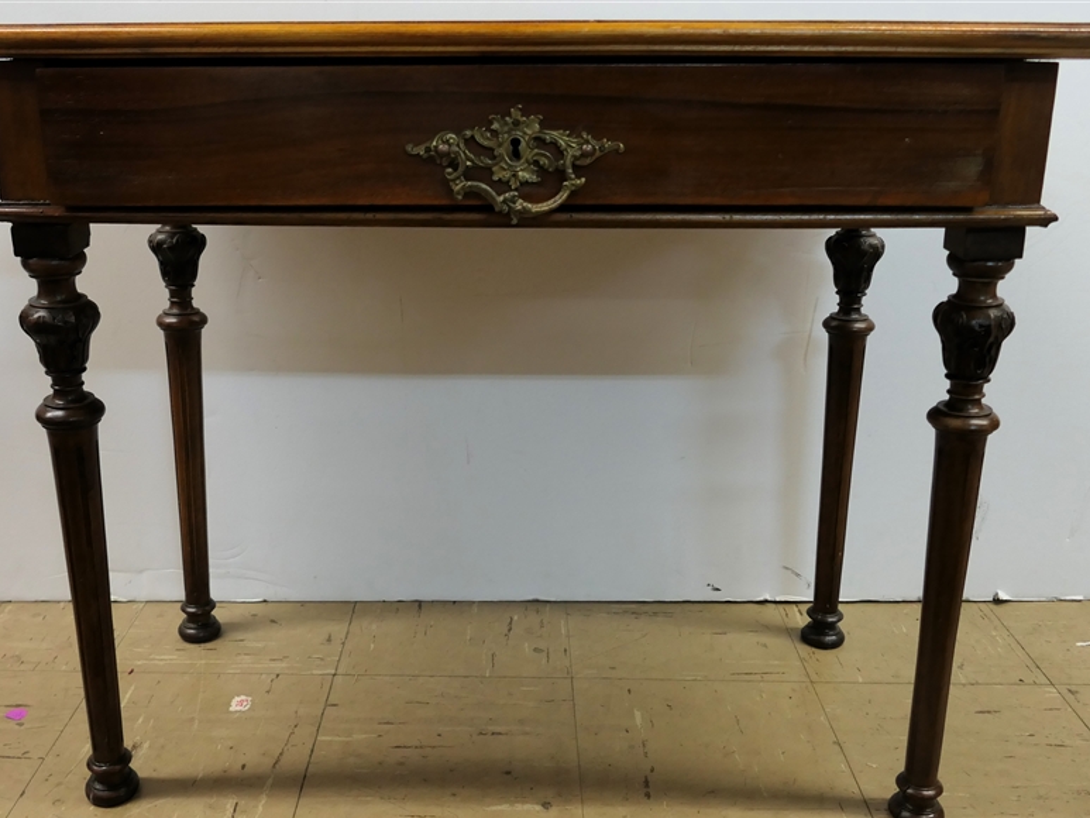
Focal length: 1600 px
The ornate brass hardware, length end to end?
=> around 0.20 m
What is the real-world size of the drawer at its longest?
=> Maybe 0.97 m.
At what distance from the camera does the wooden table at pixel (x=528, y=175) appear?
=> The depth is 1.50 m.
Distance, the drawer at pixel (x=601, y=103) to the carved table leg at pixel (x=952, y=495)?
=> 0.53 m
